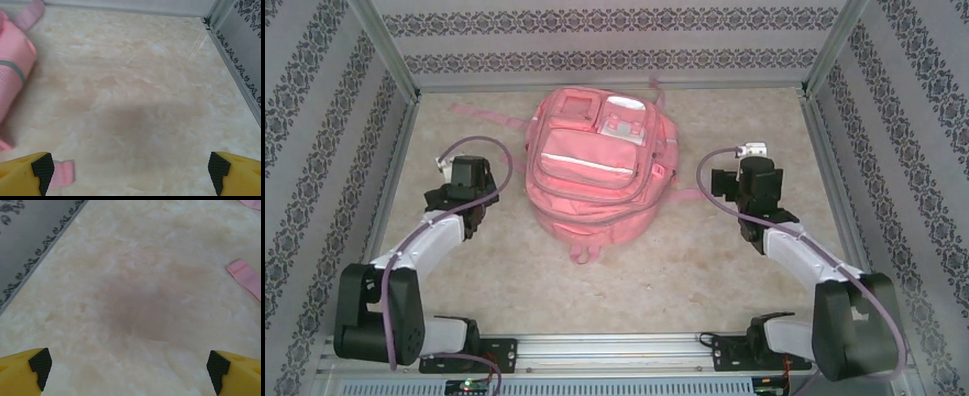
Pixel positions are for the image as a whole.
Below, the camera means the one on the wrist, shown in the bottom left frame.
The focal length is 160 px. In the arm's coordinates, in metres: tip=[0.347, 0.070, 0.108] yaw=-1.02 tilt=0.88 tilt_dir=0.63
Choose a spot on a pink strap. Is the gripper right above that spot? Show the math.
Pink strap: pixel (245, 275)
Spot straight below the gripper: (137, 364)
Gap right in the image: about 0.138 m
Gap up in the image: about 0.102 m
Image right, in the arm's axes = (cos(yaw), sin(yaw)) = (cos(-1.02), sin(-1.02)) = (0.523, -0.852)
Image up, in the arm's axes = (-sin(yaw), cos(yaw)) = (0.852, 0.523)
Move = gap right * image right + gap up * image up = 0.138 * (0.523, -0.852) + 0.102 * (0.852, 0.523) = (0.159, -0.064) m
Target = tip + move = (0.347, 0.070) + (0.159, -0.064) = (0.506, 0.006) m
Distance to move = sqrt(0.159^2 + (-0.064)^2) = 0.171 m
Lined up (within 0.02 m)? 0.171 >= 0.02, so no
